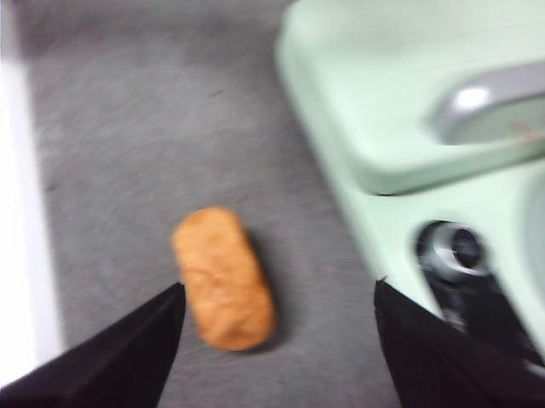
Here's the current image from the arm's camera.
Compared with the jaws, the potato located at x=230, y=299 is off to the left.
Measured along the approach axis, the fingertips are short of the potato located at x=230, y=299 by 9.2 centimetres.
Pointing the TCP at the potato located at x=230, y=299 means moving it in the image down.
